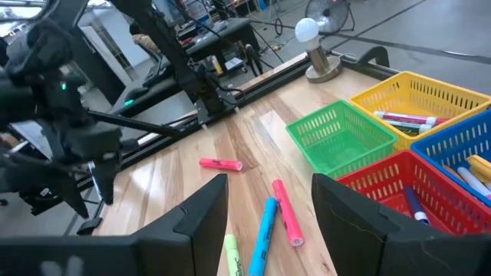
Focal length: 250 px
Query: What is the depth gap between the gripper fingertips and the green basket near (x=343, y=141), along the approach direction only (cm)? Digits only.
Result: 31
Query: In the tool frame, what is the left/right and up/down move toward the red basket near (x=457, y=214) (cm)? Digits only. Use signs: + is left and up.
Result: (-20, -10)
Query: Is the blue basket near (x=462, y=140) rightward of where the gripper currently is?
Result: yep
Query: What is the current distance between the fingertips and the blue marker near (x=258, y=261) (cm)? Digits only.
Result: 24
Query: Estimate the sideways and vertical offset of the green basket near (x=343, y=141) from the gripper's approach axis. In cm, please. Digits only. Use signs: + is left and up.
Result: (-16, -10)
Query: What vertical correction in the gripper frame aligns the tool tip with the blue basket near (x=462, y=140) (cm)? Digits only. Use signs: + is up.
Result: -5
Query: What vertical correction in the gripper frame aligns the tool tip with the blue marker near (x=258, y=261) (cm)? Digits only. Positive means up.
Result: -20
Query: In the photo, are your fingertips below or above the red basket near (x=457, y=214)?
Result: above
